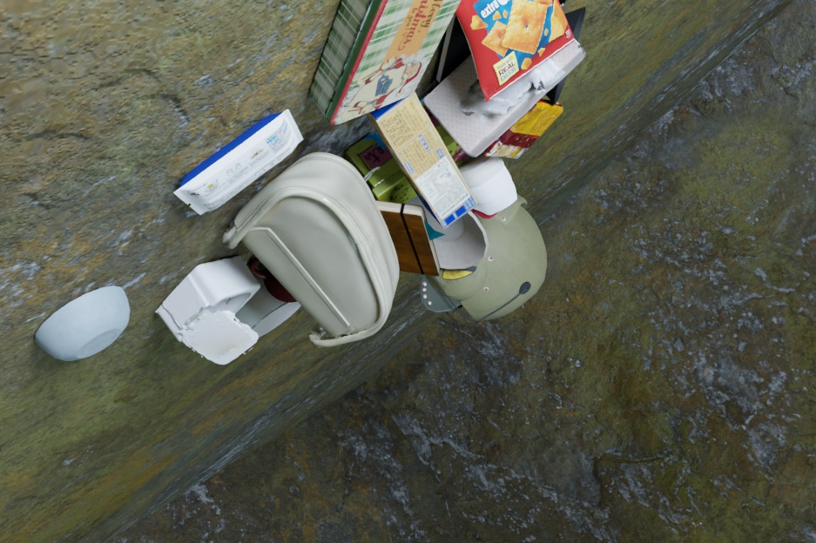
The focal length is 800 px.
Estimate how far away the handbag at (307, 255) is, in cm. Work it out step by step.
Opposite edges: (263, 187), (385, 323)
Actual size ≈ 21.7 cm
Apparent size = √((385 − 263)² + (323 − 187)²) = 183 px
Distance = focal length × actual size / apparent size = 800 × 21.7 / 183 = 94.9 cm
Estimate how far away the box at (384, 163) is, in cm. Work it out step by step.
Opposite edges: (371, 191), (448, 133)
Actual size ≈ 12.6 cm
Apparent size = √((448 − 371)² + (191 − 133)²) = 96 px
Distance = focal length × actual size / apparent size = 800 × 12.6 / 96 = 105.0 cm
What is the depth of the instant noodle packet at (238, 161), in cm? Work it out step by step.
Opposite edges: (185, 203), (295, 121)
Actual size ≈ 13.7 cm
Apparent size = √((295 − 185)² + (203 − 121)²) = 137 px
Distance = focal length × actual size / apparent size = 800 × 13.7 / 137 = 80.0 cm
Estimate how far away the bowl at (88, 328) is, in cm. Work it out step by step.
Opposite edges: (36, 343), (126, 294)
Actual size ≈ 11.2 cm
Apparent size = √((126 − 36)² + (343 − 294)²) = 102 px
Distance = focal length × actual size / apparent size = 800 × 11.2 / 102 = 87.8 cm
